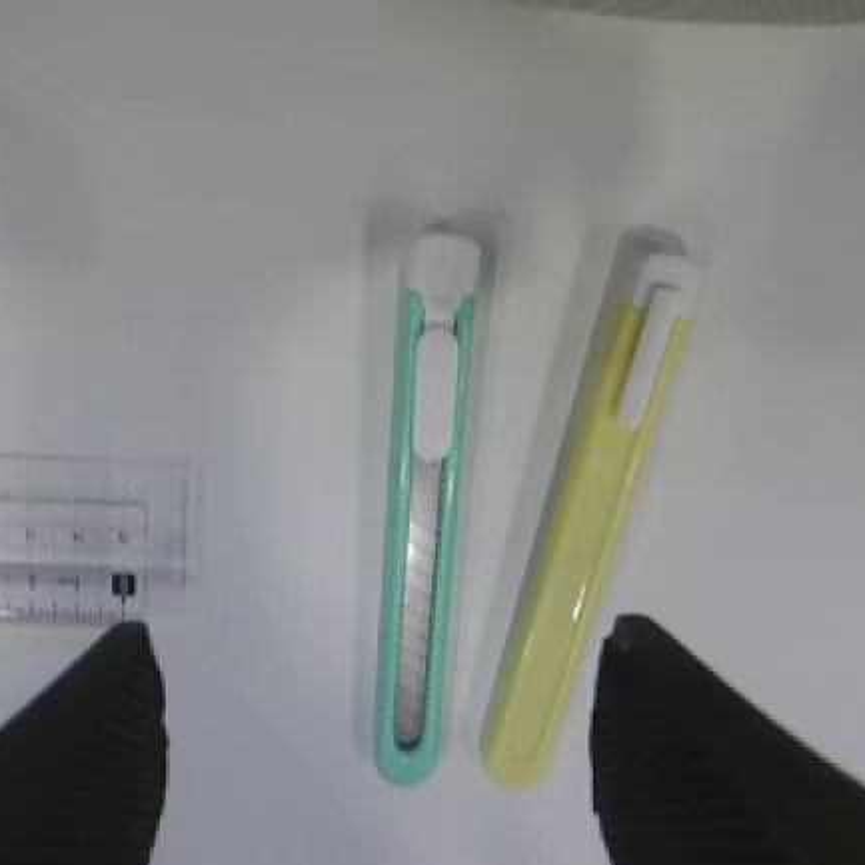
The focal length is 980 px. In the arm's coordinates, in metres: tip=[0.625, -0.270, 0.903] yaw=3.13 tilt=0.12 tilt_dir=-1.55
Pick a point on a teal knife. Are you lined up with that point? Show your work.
Teal knife: at (422, 510)
Spot straight below the gripper: (364, 415)
Offset right in the picture: about 0.013 m
Offset up in the picture: about -0.022 m
Picture right, in the arm's axes = (cos(yaw), sin(yaw)) = (cos(3.13), sin(3.13)) = (-1.000, 0.012)
Picture up, in the arm's axes = (-sin(yaw), cos(yaw)) = (-0.012, -1.000)
Move = offset right * picture right + offset up * picture up = 0.013 * (-1.000, 0.012) + (-0.022) * (-0.012, -1.000) = (-0.013, 0.022) m
Target = tip + move = (0.625, -0.270) + (-0.013, 0.022) = (0.612, -0.248) m
Distance to move = sqrt((-0.013)^2 + 0.022^2) = 0.026 m
Lined up (within 0.02 m)? 0.026 >= 0.02, so no
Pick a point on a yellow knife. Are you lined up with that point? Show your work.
Yellow knife: at (588, 510)
Spot straight below the gripper: (364, 415)
Offset right in the picture: about 0.050 m
Offset up in the picture: about -0.019 m
Picture right, in the arm's axes = (cos(yaw), sin(yaw)) = (cos(3.13), sin(3.13)) = (-1.000, 0.012)
Picture up, in the arm's axes = (-sin(yaw), cos(yaw)) = (-0.012, -1.000)
Move = offset right * picture right + offset up * picture up = 0.050 * (-1.000, 0.012) + (-0.019) * (-0.012, -1.000) = (-0.050, 0.020) m
Target = tip + move = (0.625, -0.270) + (-0.050, 0.020) = (0.575, -0.250) m
Distance to move = sqrt((-0.050)^2 + 0.020^2) = 0.054 m
Lined up (within 0.02 m)? 0.054 >= 0.02, so no
